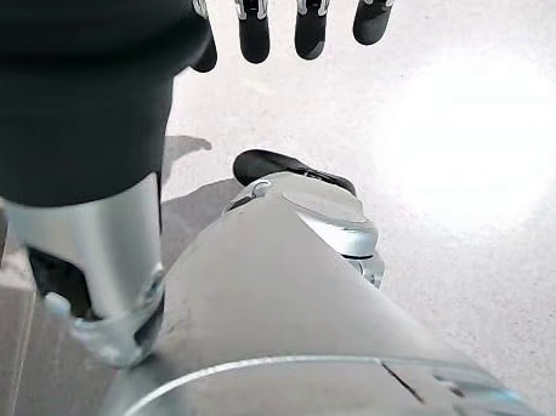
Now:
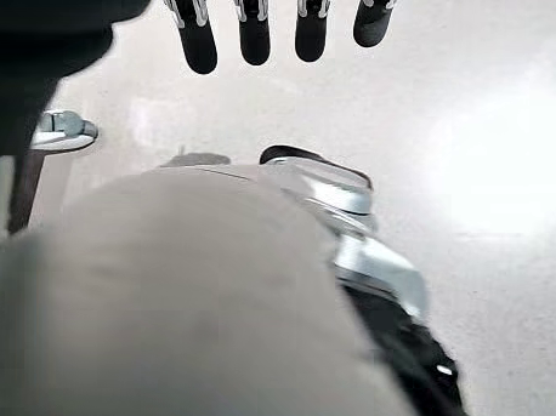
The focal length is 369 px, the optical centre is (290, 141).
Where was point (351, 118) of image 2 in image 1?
[330, 118]
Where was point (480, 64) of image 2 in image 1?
[464, 59]
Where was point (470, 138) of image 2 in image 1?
[456, 138]
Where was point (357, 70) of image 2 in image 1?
[335, 67]
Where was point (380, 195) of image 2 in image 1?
[365, 202]
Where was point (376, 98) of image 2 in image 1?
[357, 97]
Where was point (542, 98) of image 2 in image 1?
[528, 94]
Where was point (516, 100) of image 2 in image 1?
[502, 96]
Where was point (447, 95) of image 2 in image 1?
[431, 92]
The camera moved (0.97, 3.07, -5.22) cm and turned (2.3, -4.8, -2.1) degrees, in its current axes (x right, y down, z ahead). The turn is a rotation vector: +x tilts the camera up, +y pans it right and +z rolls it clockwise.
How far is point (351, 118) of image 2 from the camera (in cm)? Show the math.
Same point in image 1: (330, 118)
Lens distortion: small
With the camera's turn undone = (330, 118) rotated by (-2.3, 4.8, 2.1) degrees = (362, 135)
Shift in y = 135 - 118 = 17 px
Pixels from centre = 135 - 141 = -6 px
Depth = (focal length × move down - pixels from centre × move ahead) / shift = (369 × 3.07 - (-6) × (-5.22)) / 17 = (1132.83 - 31.32) / 17 = 1101.51 / 17 = 64.8 cm
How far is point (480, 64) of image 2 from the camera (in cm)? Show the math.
Same point in image 1: (464, 59)
Lens distortion: small
With the camera's turn undone = (464, 59) rotated by (-2.3, 4.8, 2.1) degrees = (505, 78)
Shift in x = 505 - 480 = 25 px
Pixels from centre = 505 - 290 = 215 px
Depth = (focal length × move right - pixels from centre × move ahead) / shift = (369 × 0.97 - 215 × (-5.22)) / 25 = (357.93 - (-1122.3)) / 25 = 1480.23 / 25 = 59.2 cm
